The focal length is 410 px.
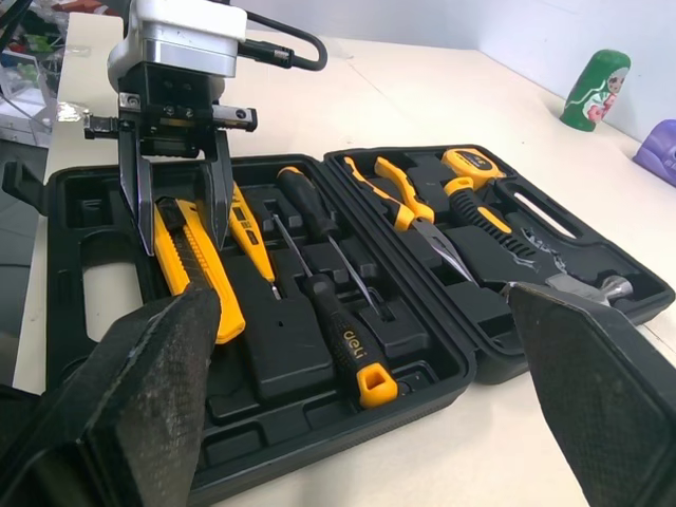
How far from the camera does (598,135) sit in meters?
0.606

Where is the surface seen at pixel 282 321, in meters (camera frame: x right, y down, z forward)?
(-0.026, 0.035, 0.216)

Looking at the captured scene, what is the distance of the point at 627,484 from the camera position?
2.41 inches

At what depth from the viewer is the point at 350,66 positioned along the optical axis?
2.084ft

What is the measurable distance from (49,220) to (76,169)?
0.179ft

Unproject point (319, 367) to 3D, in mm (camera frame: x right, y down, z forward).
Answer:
(-6, 54, 201)

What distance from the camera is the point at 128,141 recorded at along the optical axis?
22.1 cm

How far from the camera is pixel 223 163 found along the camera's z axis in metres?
0.249

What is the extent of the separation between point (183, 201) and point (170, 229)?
29 mm

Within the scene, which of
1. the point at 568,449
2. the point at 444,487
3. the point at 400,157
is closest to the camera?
the point at 568,449

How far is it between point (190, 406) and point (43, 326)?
0.173m

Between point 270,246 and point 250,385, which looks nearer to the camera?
point 250,385

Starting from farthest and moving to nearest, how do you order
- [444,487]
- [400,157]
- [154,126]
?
[400,157] > [154,126] > [444,487]

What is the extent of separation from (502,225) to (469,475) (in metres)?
0.184

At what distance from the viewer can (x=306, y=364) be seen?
20.0 cm

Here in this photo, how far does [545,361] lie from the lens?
3.27 inches

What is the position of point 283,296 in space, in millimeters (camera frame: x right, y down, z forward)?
(-28, 24, 235)

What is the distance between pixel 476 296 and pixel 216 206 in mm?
163

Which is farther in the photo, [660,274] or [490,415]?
[660,274]

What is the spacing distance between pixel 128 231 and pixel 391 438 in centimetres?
18.6

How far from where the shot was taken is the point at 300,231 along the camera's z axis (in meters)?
0.285

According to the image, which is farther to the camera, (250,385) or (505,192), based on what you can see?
(505,192)

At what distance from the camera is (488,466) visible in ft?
0.626
